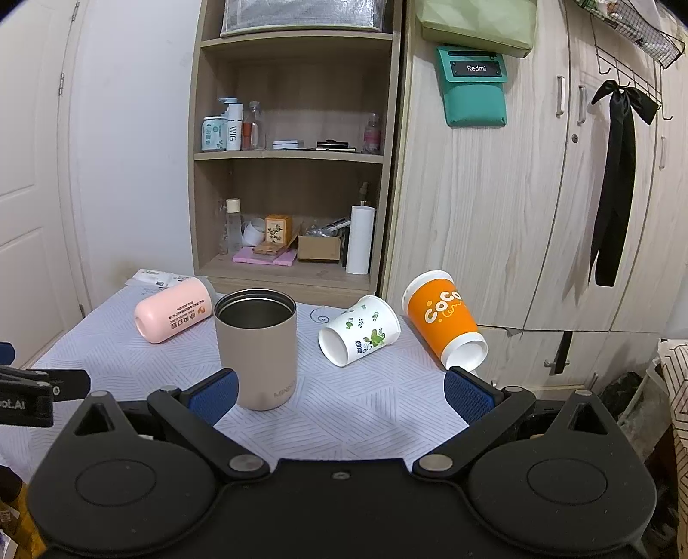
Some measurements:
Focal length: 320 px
Q1. How far are the white leaf-print paper cup at pixel 359,330 and point 275,392 from each other? I need it in mm.
A1. about 122 mm

Q2. Where in the image do you see the pink cup, and how far from the camera (in mm)?
A2. 172,315, 367 mm

Q3. Give a pixel on the orange paper cup, and its distance along the optical axis in mm.
A3. 445,320, 380 mm

Q4. Farther one, point 265,426 or point 87,247?
A4. point 87,247

